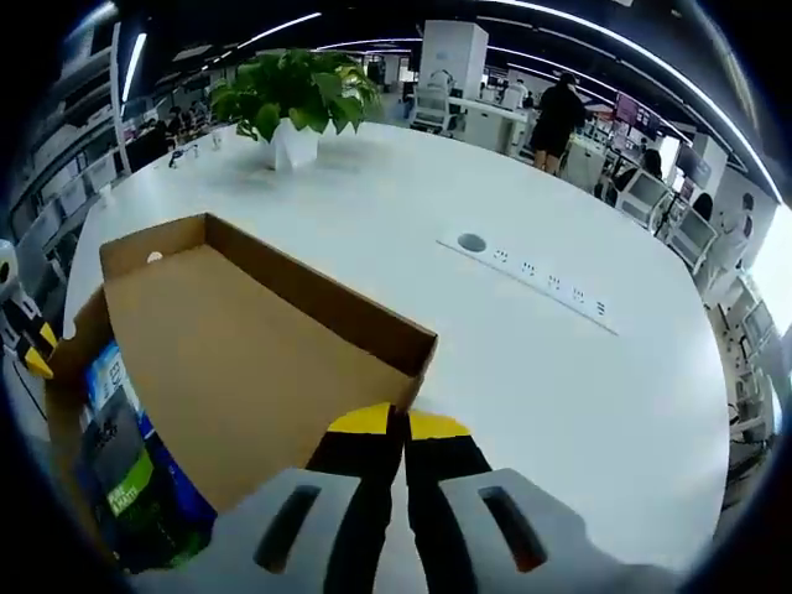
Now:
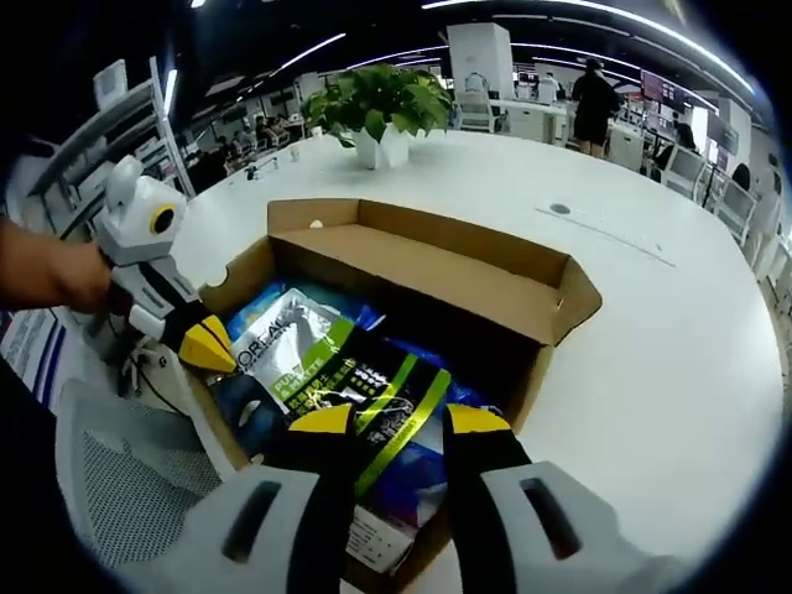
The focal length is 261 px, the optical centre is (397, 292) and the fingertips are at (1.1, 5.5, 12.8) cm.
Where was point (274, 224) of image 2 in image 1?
[108, 269]
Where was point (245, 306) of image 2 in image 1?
[97, 358]
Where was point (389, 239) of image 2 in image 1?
[226, 276]
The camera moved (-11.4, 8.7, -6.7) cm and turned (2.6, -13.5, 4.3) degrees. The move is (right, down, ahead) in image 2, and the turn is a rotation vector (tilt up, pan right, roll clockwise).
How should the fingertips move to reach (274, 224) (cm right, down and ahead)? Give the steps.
In image 1: (108, 269)
Lens distortion: too large to triangulate
Depth by eye ≈ 27.2 cm
Right of the camera ≈ -14.3 cm
Down from the camera ≈ -7.9 cm
From the fingertips = (right, down, depth) - fingertips = (-14.3, -7.9, 27.2) - (1.1, 5.5, 12.8) = (-15.4, -13.4, 14.4) cm
If I closed now, would that point be between the fingertips? no
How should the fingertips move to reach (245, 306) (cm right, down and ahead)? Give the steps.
In image 1: (97, 358)
Lens distortion: too large to triangulate
Depth by eye ≈ 26.7 cm
Right of the camera ≈ -17.6 cm
Down from the camera ≈ 1.6 cm
From the fingertips = (right, down, depth) - fingertips = (-17.6, 1.6, 26.7) - (1.1, 5.5, 12.8) = (-18.7, -3.9, 13.9) cm
If I closed now, would that point be between the fingertips? no
